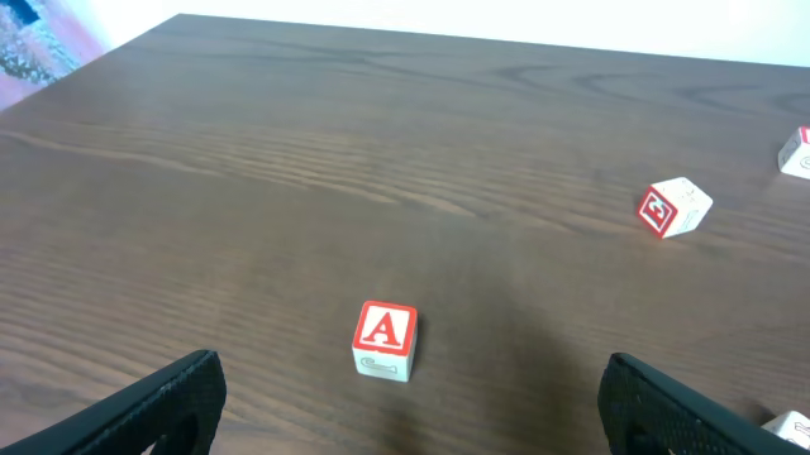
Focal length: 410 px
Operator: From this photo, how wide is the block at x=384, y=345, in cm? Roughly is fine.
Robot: around 3 cm
